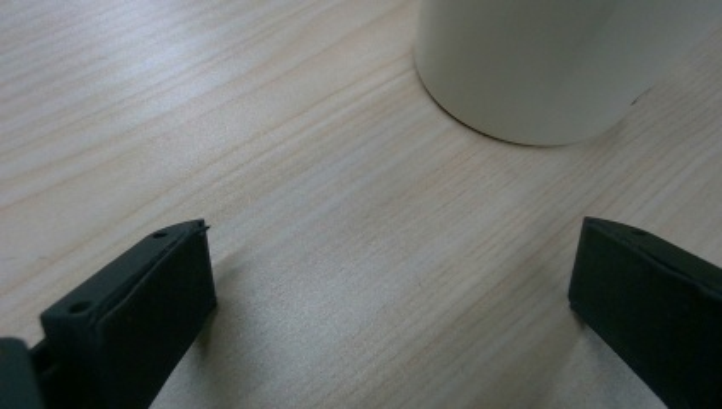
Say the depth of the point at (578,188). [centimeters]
11.4 centimeters.

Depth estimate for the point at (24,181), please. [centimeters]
11.3 centimeters.

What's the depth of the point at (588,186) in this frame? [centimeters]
11.4 centimeters.

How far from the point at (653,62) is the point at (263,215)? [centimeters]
10.9 centimeters.

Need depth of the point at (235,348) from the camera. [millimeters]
92 millimeters.

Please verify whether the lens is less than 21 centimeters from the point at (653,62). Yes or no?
Yes.

